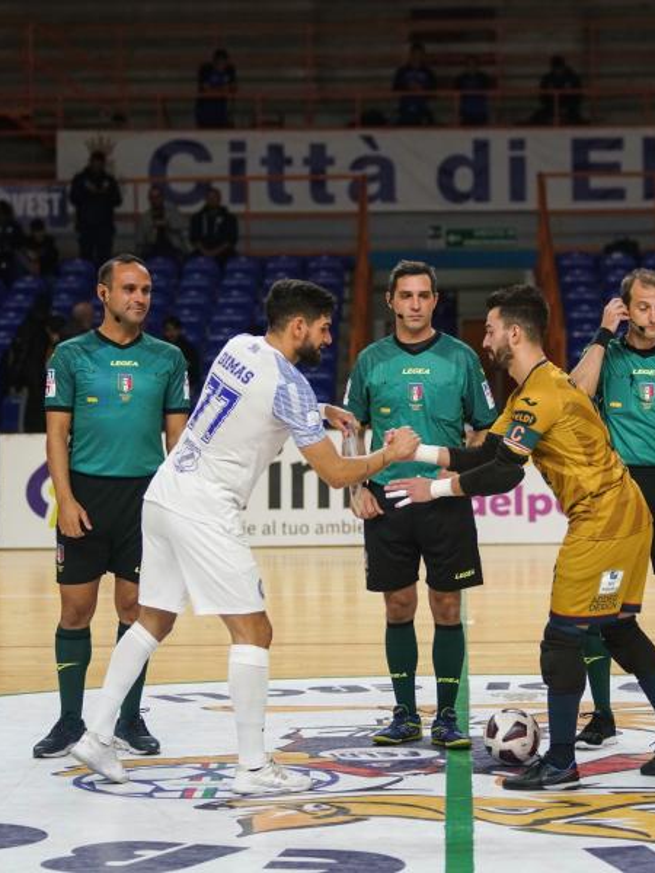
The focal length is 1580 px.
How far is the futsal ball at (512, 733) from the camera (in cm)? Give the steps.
Edges: (511, 708), (511, 765)
Real span: about 24.8 cm
Apparent span = 765 - 708 = 57 px
Distance from the camera = focal length * real span / apparent span = 1580 * 24.8 / 57 = 687.4 cm
